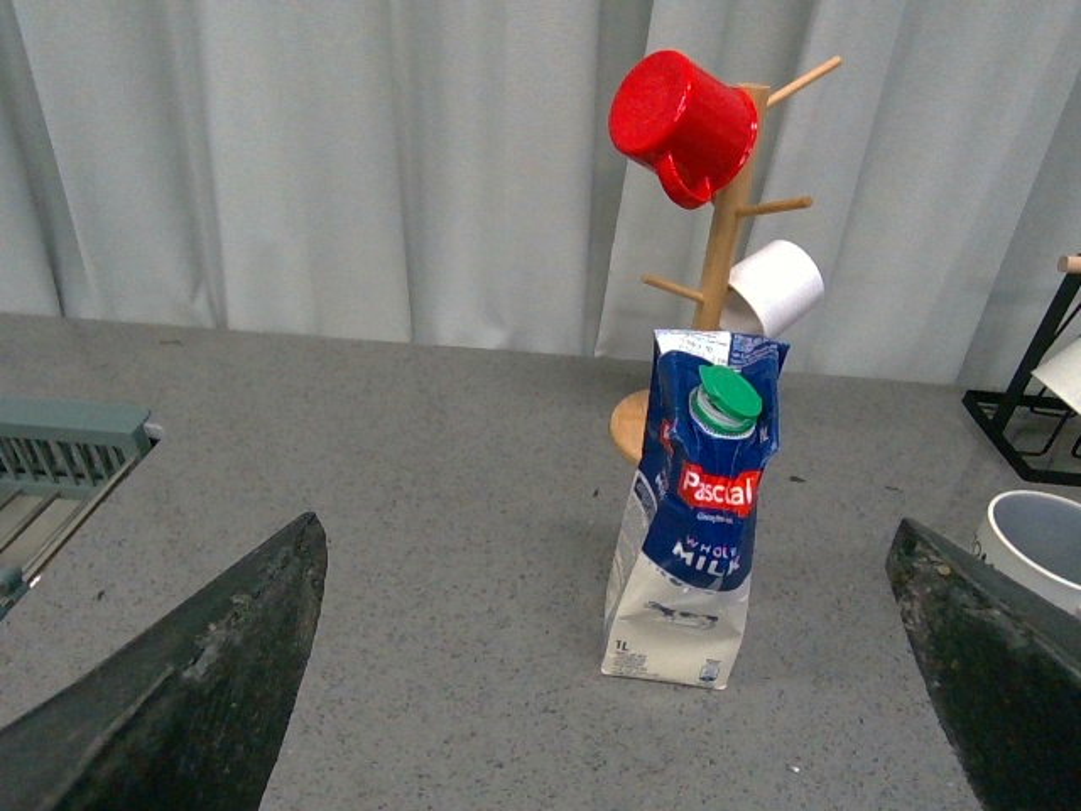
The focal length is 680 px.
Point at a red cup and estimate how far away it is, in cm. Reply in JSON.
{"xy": [684, 125], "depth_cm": 40.0}
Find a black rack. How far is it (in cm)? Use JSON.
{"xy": [1037, 413], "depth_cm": 66.9}
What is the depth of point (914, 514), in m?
0.541
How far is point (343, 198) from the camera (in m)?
0.647
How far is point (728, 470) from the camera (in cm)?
29.7
